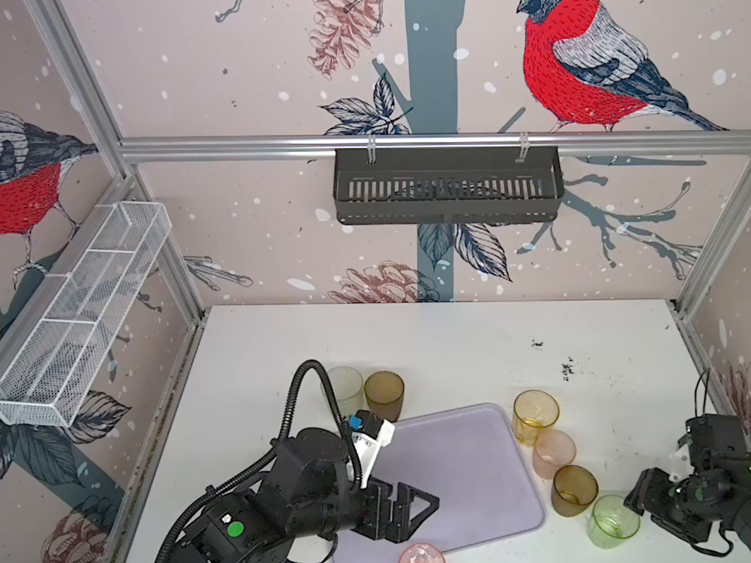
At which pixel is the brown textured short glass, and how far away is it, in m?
(574, 487), 0.894 m
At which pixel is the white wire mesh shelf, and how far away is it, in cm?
(41, 382), 70.7 cm
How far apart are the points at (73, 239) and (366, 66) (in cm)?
56.3
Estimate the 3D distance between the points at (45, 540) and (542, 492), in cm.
80.8
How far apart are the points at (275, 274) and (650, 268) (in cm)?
87.2
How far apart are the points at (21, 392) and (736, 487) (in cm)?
88.8
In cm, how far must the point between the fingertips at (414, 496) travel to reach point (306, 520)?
18.2
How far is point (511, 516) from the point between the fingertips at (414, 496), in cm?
27.6
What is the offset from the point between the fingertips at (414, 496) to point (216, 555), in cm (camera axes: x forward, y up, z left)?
-20.4, 0.1, 19.0
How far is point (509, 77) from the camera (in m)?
0.886
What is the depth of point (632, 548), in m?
0.864
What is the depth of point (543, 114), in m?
0.938
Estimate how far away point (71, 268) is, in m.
0.793
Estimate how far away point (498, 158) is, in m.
0.942
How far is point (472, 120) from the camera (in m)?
0.940
